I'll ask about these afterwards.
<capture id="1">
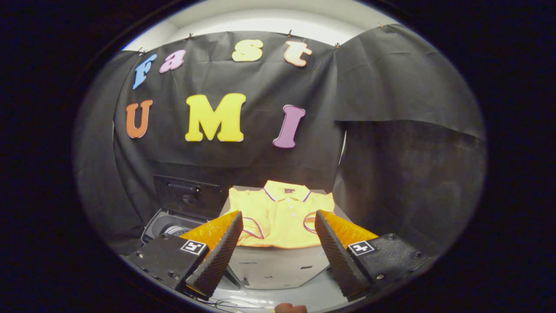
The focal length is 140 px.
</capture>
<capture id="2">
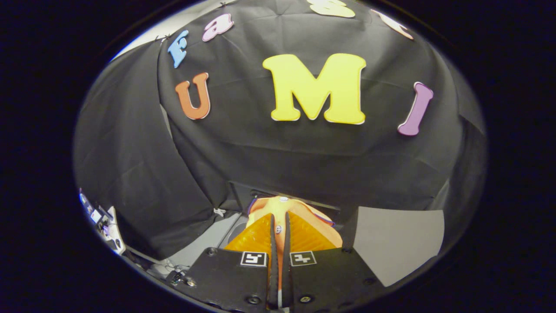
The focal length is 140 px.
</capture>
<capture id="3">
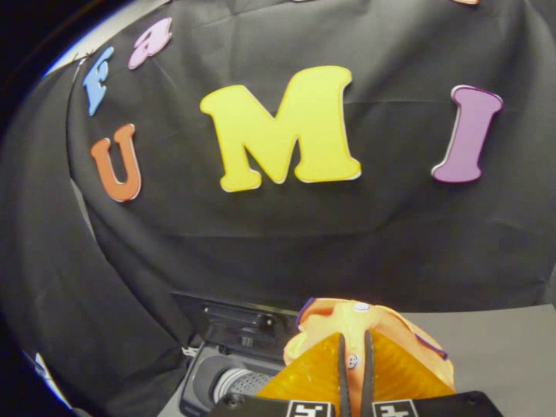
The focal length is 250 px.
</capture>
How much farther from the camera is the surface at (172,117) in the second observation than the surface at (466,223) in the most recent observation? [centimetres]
20.3
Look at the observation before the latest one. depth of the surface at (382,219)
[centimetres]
24.2
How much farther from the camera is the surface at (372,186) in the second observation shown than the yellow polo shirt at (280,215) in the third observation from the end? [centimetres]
27.7
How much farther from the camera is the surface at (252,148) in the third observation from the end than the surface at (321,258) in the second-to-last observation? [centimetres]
73.1
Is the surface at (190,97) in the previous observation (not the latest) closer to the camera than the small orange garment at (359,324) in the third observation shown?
No
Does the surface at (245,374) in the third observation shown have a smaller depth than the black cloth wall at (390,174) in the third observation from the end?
No
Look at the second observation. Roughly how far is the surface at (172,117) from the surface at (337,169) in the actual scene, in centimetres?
109.3
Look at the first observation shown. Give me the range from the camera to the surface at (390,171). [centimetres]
46.7
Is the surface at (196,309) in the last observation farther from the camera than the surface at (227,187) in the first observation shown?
No
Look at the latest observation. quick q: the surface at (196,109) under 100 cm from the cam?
Yes
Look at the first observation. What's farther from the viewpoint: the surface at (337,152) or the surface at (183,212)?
surface at (337,152)
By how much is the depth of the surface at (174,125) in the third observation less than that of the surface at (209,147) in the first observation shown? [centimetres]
11.4
